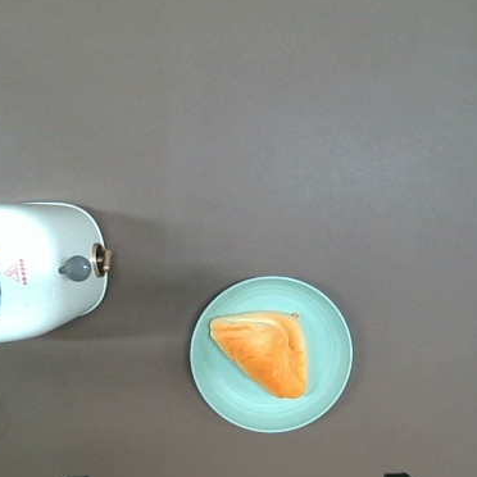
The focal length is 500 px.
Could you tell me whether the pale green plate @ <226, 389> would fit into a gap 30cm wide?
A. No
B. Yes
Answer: B
